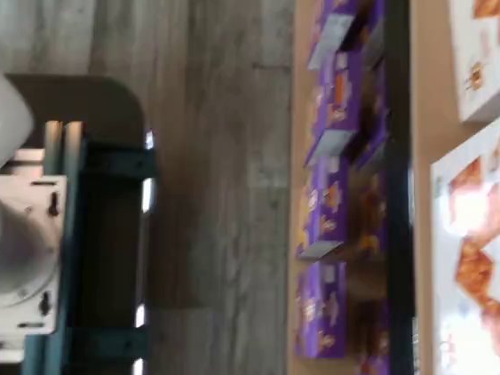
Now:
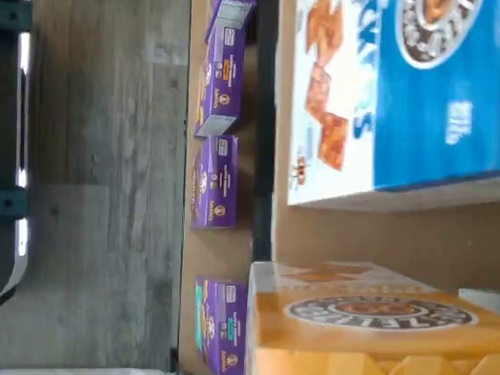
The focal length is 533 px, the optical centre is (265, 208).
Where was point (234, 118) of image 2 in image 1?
[340, 242]
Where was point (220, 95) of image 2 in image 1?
[326, 221]
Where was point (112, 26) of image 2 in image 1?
[217, 157]
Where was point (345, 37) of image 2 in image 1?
out of view
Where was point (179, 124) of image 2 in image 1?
[280, 244]
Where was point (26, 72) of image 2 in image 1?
[145, 212]
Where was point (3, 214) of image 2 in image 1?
[122, 355]
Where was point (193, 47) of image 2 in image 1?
[293, 172]
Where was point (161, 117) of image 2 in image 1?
[262, 239]
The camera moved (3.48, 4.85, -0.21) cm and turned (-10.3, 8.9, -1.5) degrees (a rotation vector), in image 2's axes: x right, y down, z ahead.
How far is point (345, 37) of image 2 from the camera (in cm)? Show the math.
Match in image 1: out of view, so can't triangulate
Depth by eye ≈ 27.4 cm
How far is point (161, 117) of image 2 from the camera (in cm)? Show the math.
Match in image 1: (262, 239)
Lens distortion: small
Without the rotation = (262, 239) rotated by (10.3, -8.9, 1.5) degrees = (178, 141)
Disparity in y = 141 - 117 = 24 px
Pixels from centre = 141 - 208 = -67 px
Depth = (focal length · move down - pixels from centre · move ahead) / disparity = (533 · 4.85 - (-67) · (-0.21)) / 24 = (2585.05 - 14.07) / 24 = 2570.98 / 24 = 107.1 cm
